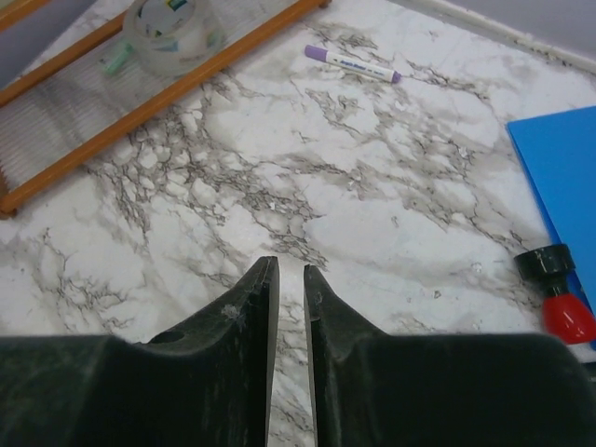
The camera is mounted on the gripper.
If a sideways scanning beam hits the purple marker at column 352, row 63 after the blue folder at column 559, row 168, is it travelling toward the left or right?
left
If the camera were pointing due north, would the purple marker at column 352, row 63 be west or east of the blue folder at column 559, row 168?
west
